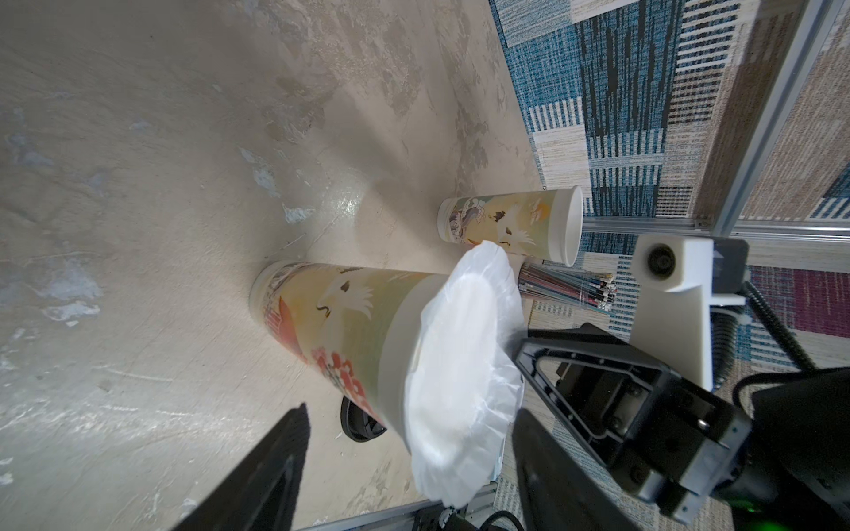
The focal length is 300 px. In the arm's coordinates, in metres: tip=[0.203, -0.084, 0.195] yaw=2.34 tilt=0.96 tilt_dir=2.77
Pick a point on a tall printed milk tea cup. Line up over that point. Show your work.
Tall printed milk tea cup: at (350, 317)
Spot straight below the gripper: (201, 316)
Offset right in the image ~ 0.021 m
Offset up in the image ~ 0.019 m
Image right, in the arm's axes = (cos(yaw), sin(yaw)) = (cos(2.34), sin(2.34)) = (-0.696, 0.718)
Image up, in the arm's axes = (-sin(yaw), cos(yaw)) = (-0.718, -0.696)
Move = offset right * image right + offset up * image up = 0.021 * (-0.696, 0.718) + 0.019 * (-0.718, -0.696) = (-0.028, 0.002) m
Target = tip + move = (0.203, -0.084) + (-0.028, 0.002) = (0.175, -0.082) m
Distance to move = sqrt((-0.028)**2 + 0.002**2) = 0.028 m
Lined up before the move (within 0.02 m)? 0.028 >= 0.02, so no
